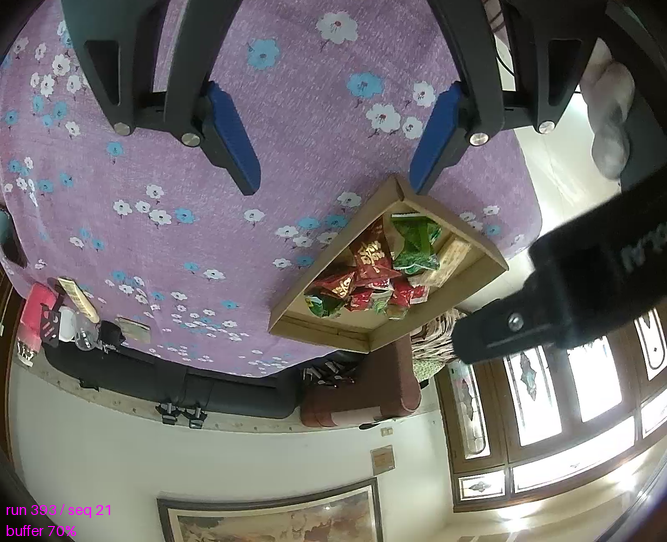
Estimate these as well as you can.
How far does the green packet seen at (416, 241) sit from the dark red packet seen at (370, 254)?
~1.8 inches

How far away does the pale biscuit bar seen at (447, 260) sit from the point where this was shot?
~11.1 inches

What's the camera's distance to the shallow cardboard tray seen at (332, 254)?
~9.7 inches

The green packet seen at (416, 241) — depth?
~9.3 inches

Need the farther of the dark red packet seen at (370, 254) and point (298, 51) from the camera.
the dark red packet seen at (370, 254)

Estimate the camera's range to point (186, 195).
~8.0 inches

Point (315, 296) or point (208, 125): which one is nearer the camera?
point (208, 125)

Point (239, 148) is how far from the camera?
~3.3 inches

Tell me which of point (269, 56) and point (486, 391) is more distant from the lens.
point (486, 391)

